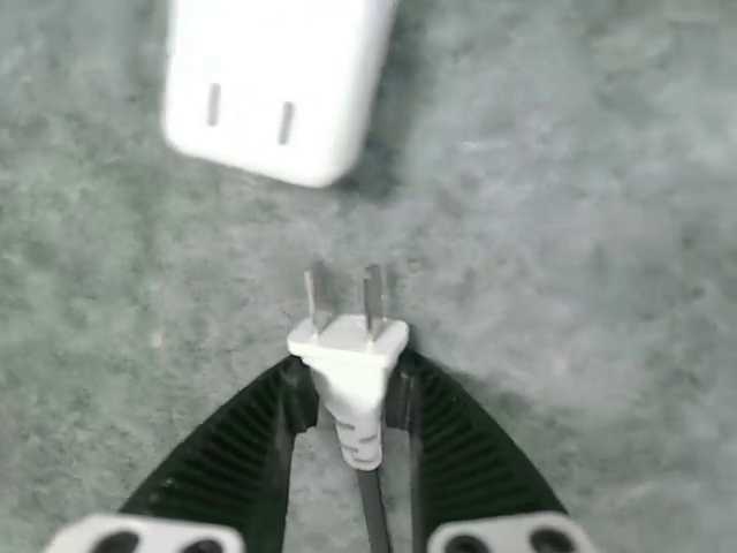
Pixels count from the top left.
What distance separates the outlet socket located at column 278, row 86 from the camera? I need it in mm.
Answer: about 102 millimeters
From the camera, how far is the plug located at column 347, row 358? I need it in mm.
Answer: about 118 millimeters
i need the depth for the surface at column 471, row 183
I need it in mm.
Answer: about 115 millimeters
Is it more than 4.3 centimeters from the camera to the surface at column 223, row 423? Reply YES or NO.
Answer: YES
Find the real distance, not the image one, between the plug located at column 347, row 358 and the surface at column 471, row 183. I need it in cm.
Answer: about 4.8 centimeters
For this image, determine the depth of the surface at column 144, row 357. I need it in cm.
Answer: about 15.1 centimeters
